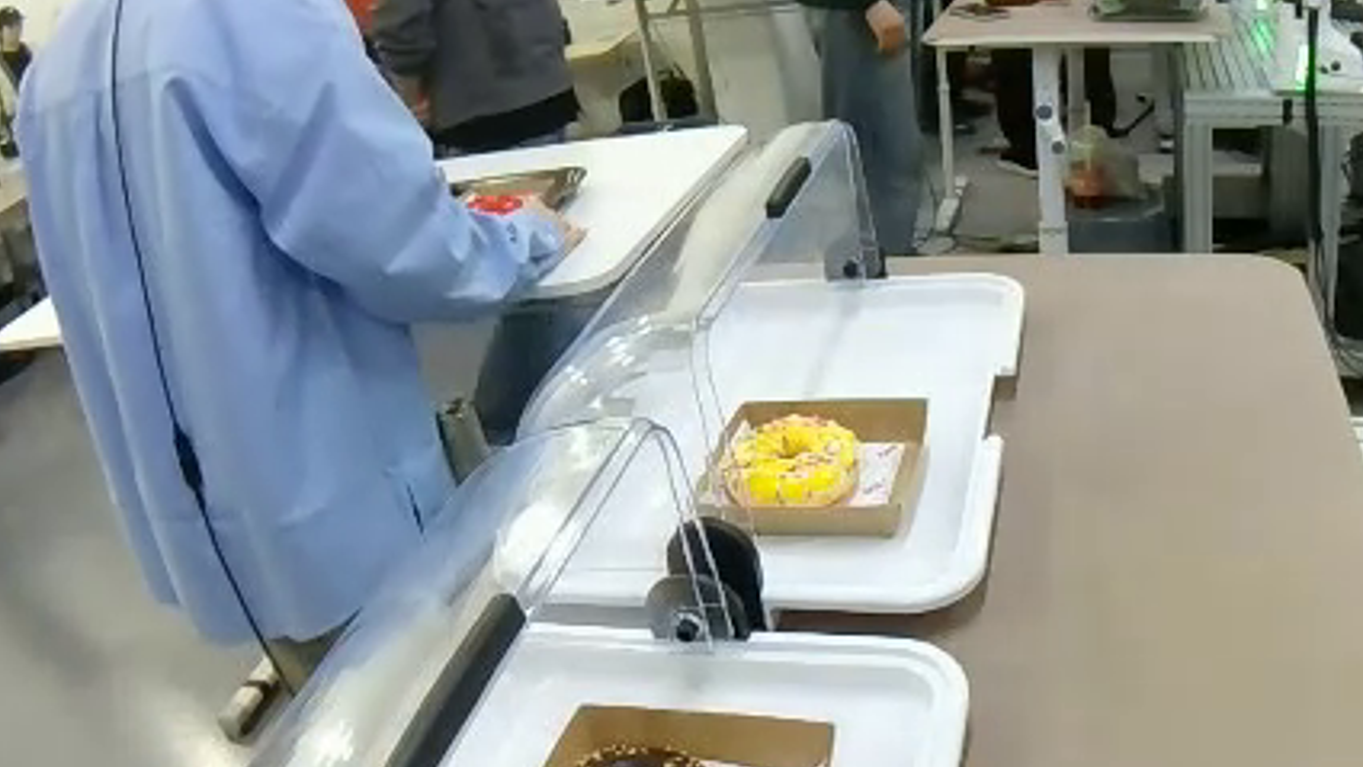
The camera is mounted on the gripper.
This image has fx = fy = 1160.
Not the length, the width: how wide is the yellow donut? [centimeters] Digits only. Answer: 9.1
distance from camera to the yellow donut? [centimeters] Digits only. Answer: 76.7
